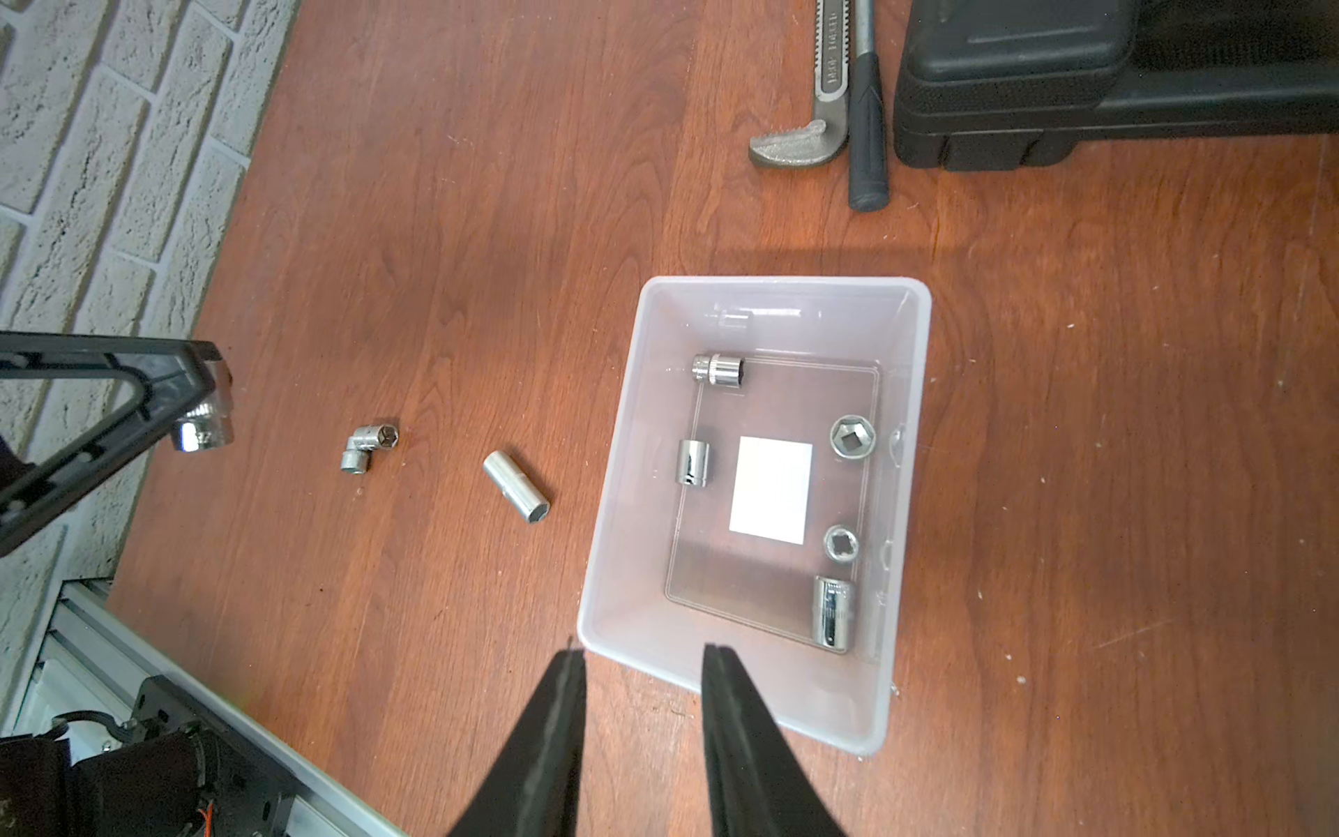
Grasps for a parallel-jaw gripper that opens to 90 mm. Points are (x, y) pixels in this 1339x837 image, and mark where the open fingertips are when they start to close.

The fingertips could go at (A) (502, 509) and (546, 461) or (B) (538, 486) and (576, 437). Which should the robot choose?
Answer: A

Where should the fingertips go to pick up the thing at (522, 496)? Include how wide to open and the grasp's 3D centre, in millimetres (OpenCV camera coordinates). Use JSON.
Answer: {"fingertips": [[505, 508], [543, 462]], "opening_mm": 37, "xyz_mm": [-77, 43, 292]}

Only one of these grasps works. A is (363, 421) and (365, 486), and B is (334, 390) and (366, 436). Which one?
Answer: A

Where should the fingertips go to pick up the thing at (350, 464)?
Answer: [[342, 474], [399, 421]]

